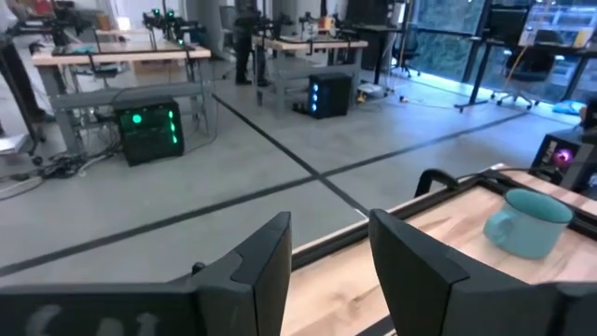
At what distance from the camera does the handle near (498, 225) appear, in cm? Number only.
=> 55.5
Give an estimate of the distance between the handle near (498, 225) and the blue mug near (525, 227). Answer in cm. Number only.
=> 4.2
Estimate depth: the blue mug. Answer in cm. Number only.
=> 53.7
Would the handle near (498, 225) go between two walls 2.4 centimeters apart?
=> No
